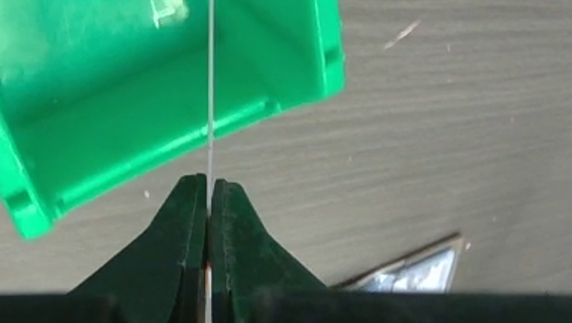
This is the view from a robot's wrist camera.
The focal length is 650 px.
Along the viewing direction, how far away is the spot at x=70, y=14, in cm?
25 centimeters

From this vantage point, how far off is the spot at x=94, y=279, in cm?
9 centimeters

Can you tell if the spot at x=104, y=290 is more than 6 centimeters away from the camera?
yes

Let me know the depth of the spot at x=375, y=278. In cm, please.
49 centimeters

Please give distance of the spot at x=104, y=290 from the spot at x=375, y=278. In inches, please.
17 inches

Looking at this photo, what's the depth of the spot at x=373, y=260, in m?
0.48 meters

